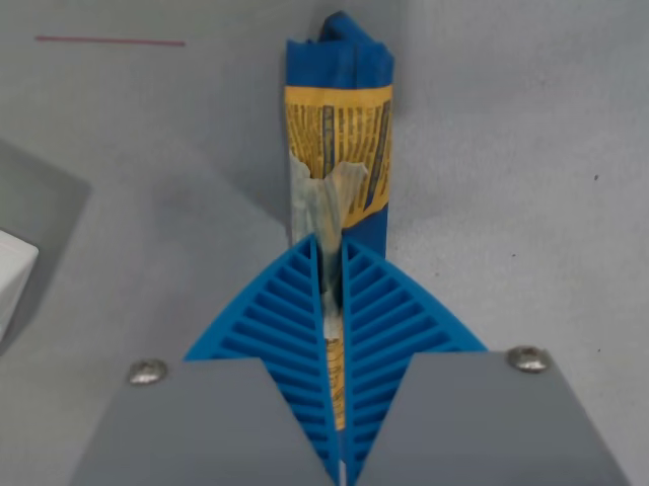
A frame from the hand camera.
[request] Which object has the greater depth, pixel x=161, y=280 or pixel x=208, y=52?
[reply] pixel x=161, y=280
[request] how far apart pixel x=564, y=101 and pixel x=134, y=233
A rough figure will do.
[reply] Looks like 15 centimeters.
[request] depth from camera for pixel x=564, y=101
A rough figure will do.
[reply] Depth: 20 centimeters.
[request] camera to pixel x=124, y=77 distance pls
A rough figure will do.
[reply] Pixel x=124, y=77 sits about 19 centimeters away.
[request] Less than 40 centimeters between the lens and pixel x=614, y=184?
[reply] yes
